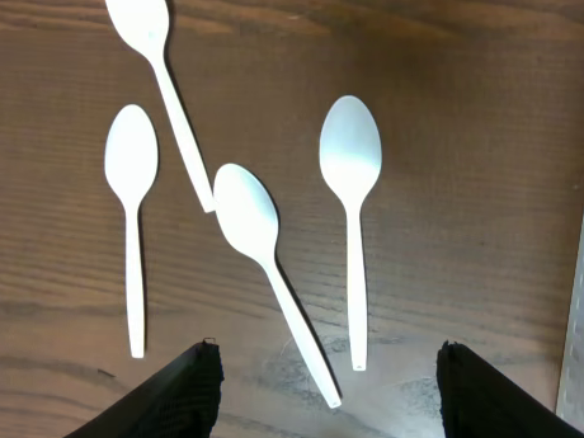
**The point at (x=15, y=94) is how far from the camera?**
Estimated at 0.296 metres.

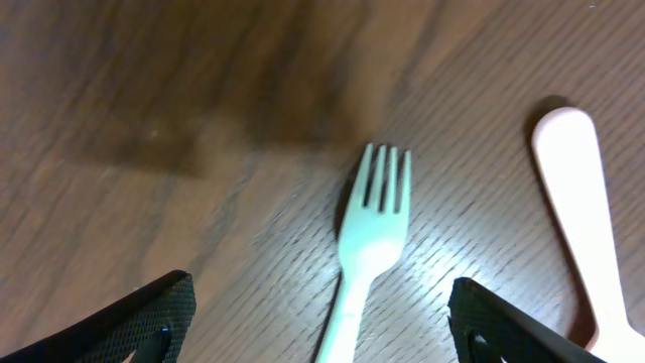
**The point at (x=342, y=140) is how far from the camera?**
Estimated at 0.125 metres.

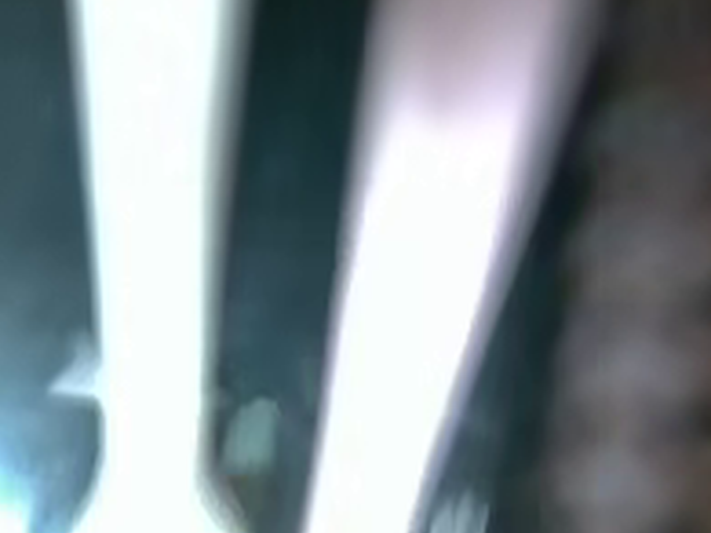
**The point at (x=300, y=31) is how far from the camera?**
Estimated at 0.155 metres.

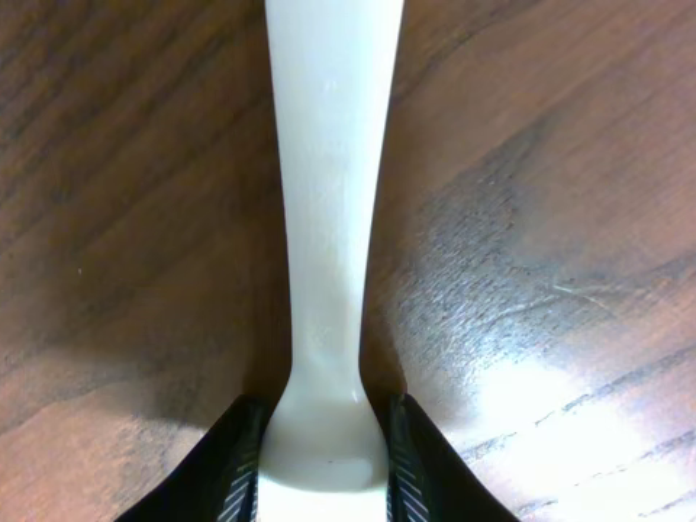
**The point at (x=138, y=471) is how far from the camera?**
Estimated at 0.101 metres.

